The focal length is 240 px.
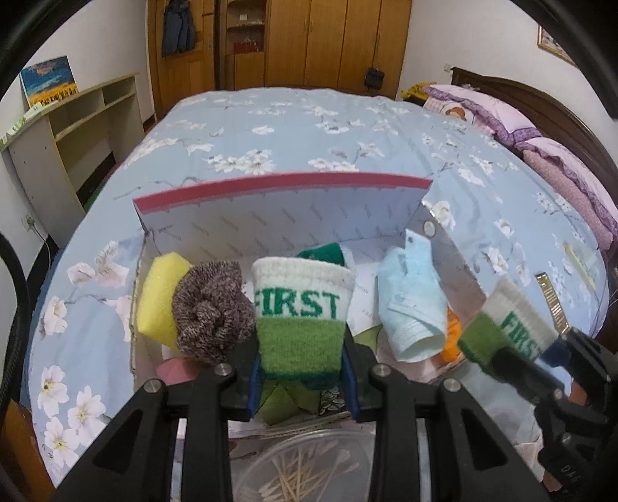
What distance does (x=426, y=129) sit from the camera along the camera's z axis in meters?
0.706

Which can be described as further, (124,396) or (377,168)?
(377,168)

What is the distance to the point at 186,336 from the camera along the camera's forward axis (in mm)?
109

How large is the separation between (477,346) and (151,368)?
210 millimetres

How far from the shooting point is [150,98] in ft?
6.651

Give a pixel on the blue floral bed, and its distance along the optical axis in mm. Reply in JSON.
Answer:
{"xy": [294, 128], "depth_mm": 507}

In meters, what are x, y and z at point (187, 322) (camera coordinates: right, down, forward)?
(-0.060, 0.032, 0.115)

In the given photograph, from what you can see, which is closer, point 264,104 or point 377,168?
point 377,168

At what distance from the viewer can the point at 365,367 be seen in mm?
82

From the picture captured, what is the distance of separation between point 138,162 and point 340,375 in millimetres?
539

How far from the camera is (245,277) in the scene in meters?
0.221

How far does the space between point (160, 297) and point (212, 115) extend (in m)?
0.696

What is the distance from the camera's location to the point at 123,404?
0.417ft

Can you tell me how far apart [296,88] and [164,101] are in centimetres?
172.4

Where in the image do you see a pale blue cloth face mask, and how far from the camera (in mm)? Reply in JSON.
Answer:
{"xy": [411, 305], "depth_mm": 164}

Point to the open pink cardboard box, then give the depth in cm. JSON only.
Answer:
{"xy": [278, 185], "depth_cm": 18.3}

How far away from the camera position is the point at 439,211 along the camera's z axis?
0.321 metres

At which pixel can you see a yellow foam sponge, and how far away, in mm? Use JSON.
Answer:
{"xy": [160, 297], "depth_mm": 132}

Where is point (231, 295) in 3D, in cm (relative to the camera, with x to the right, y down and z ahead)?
(-3.9, 1.8, 13.1)

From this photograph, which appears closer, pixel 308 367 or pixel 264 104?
pixel 308 367

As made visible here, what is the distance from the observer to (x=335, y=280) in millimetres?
101
